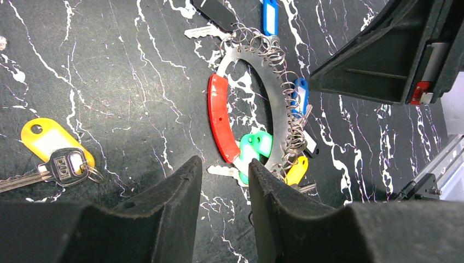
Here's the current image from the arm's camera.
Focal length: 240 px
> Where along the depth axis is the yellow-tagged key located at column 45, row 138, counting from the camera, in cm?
About 15.0 centimetres from the camera.
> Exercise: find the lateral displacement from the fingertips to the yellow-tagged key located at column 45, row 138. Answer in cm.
11.4 centimetres to the left, more or less.
